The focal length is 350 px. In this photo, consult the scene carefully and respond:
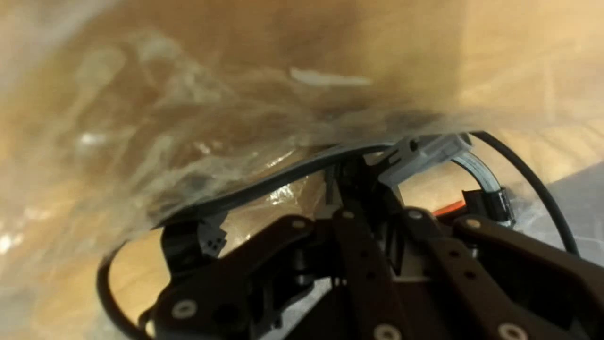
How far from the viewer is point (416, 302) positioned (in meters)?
0.087

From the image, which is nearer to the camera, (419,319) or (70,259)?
(419,319)

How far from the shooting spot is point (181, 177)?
0.184m

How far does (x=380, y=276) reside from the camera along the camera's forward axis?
0.286 ft

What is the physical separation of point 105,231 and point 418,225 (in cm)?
16.9

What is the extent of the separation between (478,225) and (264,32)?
111mm

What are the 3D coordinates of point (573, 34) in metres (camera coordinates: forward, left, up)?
(0.178, -0.139, 0.070)

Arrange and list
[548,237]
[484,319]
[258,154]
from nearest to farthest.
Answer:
1. [484,319]
2. [258,154]
3. [548,237]

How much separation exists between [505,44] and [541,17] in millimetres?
18

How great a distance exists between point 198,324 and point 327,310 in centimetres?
3.0

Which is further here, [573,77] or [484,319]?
[573,77]

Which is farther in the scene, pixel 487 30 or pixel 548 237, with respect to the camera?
pixel 548 237

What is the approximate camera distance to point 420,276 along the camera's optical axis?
0.104 m

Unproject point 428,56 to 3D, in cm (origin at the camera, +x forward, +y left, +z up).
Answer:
(17.3, -6.3, 5.7)

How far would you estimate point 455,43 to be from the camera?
17.1 cm

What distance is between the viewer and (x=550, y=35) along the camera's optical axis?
0.177 meters

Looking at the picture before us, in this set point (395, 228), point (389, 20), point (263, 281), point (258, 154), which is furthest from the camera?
point (258, 154)

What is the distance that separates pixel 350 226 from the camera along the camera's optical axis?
0.384ft

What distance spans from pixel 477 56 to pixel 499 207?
81mm

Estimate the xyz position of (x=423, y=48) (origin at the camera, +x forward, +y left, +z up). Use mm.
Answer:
(169, -59, 60)

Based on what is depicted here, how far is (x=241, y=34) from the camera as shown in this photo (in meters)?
0.143

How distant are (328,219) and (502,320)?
0.070 meters

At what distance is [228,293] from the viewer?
87 mm
